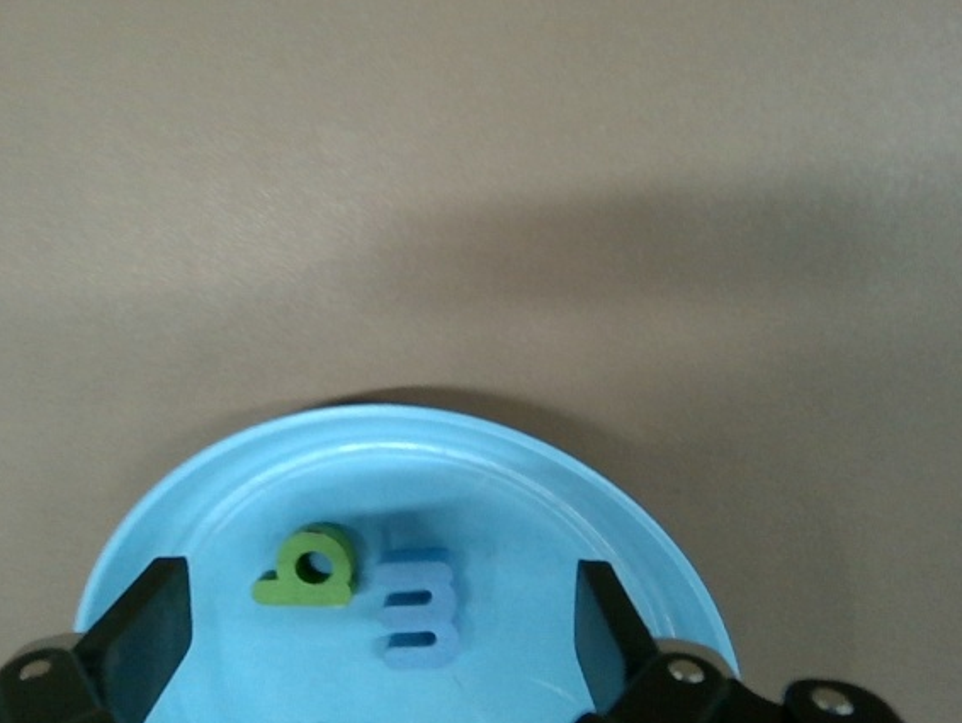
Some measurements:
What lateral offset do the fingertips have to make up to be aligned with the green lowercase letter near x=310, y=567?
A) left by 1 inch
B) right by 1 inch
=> A
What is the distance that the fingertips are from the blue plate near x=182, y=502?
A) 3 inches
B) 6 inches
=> A
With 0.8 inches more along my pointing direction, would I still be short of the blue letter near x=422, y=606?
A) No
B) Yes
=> B
